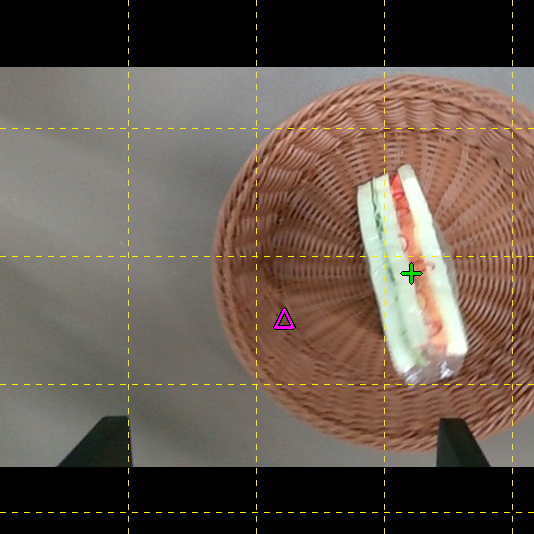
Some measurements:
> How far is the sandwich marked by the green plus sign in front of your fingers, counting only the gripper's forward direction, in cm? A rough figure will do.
About 19 cm.
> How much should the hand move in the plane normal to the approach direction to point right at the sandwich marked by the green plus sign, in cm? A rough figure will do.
7 cm right, 1 cm up.
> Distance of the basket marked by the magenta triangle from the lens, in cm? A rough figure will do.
About 46 cm.
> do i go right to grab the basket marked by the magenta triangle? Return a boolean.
False
